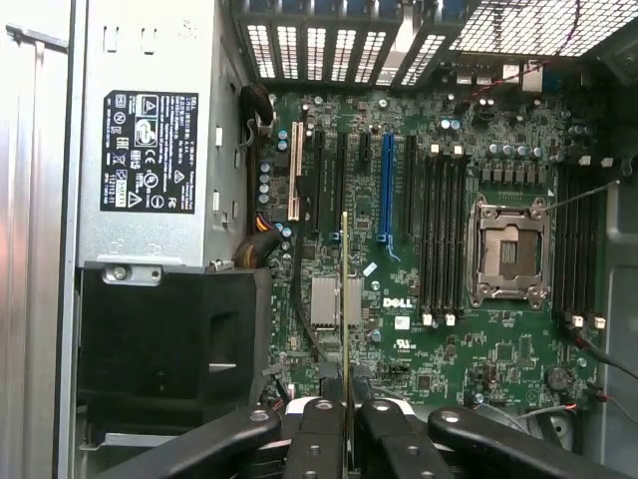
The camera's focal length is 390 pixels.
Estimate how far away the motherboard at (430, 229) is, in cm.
35.8
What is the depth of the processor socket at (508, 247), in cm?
35.2
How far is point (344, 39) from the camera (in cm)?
27.4
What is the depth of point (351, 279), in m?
0.351
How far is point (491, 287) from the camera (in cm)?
35.6
